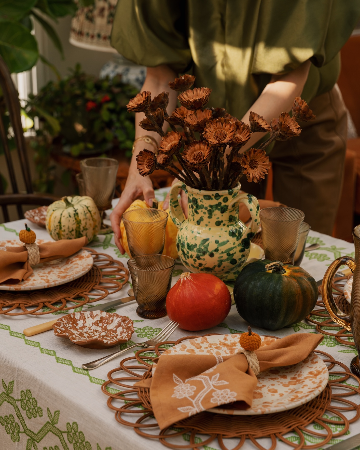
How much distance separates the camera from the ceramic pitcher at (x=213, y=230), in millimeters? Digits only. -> 1452
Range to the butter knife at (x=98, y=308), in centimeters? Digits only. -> 143.3
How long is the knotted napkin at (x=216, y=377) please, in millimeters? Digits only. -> 270
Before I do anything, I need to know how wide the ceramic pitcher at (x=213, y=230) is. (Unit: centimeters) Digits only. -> 18.5
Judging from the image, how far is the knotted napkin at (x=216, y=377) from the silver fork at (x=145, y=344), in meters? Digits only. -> 0.198
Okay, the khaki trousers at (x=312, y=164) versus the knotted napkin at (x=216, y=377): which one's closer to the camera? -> knotted napkin
